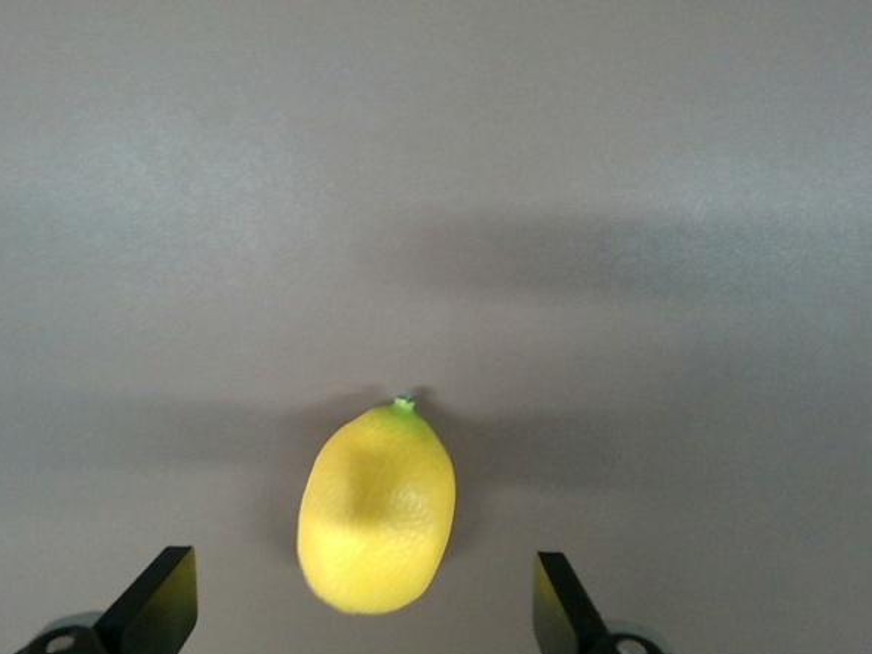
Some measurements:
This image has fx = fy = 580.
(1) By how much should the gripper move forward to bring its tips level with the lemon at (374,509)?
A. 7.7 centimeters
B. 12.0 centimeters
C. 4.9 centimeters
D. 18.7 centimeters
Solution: C. 4.9 centimeters
